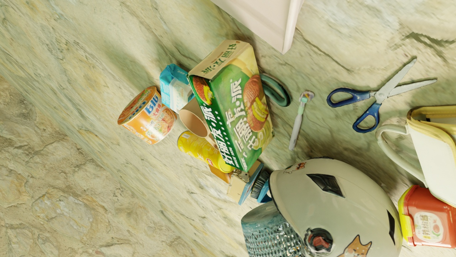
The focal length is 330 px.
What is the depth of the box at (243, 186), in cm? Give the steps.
Edge pixels: (257, 160), (236, 202)
Real size across the view ≈ 13.3 cm
Size in the image = √((257 - 236)² + (202 - 160)²) = 47 px
Depth = focal length · real size / size in the image = 330 · 13.3 / 47 = 93.4 cm
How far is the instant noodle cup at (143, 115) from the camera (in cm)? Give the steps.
Edge pixels: (155, 86), (121, 125)
Real size across the view ≈ 15.2 cm
Size in the image = √((155 - 121)² + (125 - 86)²) = 52 px
Depth = focal length · real size / size in the image = 330 · 15.2 / 52 = 96.5 cm
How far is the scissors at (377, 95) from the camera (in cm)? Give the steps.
Edge pixels: (365, 132), (434, 78)
Real size across the view ≈ 13.4 cm
Size in the image = √((434 - 365)² + (132 - 78)²) = 88 px
Depth = focal length · real size / size in the image = 330 · 13.4 / 88 = 50.2 cm
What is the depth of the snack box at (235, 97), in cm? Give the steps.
Edge pixels: (215, 49), (257, 158)
Real size across the view ≈ 22.4 cm
Size in the image = √((257 - 215)² + (158 - 49)²) = 117 px
Depth = focal length · real size / size in the image = 330 · 22.4 / 117 = 63.2 cm
